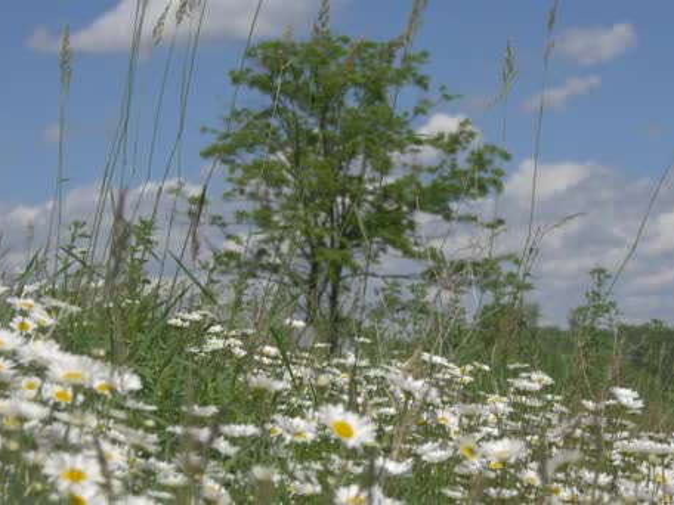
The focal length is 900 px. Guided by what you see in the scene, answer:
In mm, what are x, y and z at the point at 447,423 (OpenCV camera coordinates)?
(401, 622, 3253)

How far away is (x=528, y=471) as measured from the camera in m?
2.88

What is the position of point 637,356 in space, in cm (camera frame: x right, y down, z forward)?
(317, 110, 934)

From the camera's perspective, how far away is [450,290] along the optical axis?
329 centimetres

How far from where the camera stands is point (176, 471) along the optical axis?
85.7 inches

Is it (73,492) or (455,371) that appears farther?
(455,371)

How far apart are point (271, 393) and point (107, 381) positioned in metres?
1.11

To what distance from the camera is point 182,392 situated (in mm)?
3275

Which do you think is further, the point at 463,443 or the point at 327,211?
the point at 327,211

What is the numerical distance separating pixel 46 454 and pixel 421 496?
50.2 inches

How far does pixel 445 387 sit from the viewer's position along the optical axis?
12.7 feet

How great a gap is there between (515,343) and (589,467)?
2080mm

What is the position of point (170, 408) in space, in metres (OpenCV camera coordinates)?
(-0.58, 0.54, 3.15)

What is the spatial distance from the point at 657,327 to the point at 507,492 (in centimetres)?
537

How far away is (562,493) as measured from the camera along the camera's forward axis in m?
2.81

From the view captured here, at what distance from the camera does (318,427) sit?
9.40ft

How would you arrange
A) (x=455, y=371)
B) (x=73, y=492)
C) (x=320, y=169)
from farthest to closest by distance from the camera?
1. (x=320, y=169)
2. (x=455, y=371)
3. (x=73, y=492)

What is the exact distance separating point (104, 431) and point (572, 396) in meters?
2.30

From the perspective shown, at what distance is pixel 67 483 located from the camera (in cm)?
179

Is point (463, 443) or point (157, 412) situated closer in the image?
point (463, 443)

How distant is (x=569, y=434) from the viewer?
262 cm

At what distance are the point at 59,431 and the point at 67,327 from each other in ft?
5.52

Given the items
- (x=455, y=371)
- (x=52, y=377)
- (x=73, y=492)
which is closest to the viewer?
(x=73, y=492)
